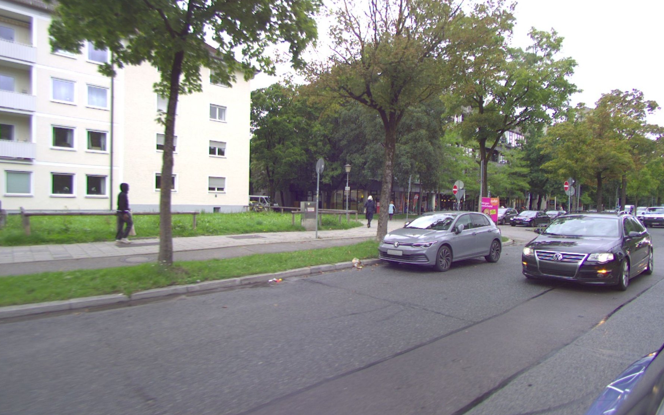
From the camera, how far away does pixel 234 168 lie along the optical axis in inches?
1252

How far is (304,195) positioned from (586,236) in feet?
171

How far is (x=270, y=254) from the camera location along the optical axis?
958 centimetres

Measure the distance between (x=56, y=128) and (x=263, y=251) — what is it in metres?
25.5

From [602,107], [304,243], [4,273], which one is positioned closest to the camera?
[4,273]

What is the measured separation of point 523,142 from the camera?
194 ft

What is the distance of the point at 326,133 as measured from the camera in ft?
118

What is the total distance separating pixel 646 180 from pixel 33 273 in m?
49.7

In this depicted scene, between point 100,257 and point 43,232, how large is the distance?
3.77 m

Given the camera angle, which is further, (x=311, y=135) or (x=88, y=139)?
(x=311, y=135)

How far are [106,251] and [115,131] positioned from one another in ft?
64.2

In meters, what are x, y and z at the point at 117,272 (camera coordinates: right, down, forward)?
(-4.14, 1.20, 7.03)

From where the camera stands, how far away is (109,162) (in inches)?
994

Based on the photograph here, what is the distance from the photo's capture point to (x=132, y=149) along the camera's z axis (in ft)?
85.7

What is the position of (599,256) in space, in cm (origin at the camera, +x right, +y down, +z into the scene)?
(498, 87, 699)

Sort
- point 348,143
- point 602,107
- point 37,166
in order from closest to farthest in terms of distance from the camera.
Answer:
1. point 37,166
2. point 602,107
3. point 348,143

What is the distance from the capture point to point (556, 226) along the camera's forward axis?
8.66 m

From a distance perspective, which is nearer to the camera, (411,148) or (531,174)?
(411,148)

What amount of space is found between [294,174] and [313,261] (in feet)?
94.6

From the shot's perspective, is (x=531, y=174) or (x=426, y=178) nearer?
(x=426, y=178)

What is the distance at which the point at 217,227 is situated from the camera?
1431 centimetres

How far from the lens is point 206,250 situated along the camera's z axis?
10316mm

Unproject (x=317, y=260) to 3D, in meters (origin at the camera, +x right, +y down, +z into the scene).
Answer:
(-0.38, 1.29, 9.37)
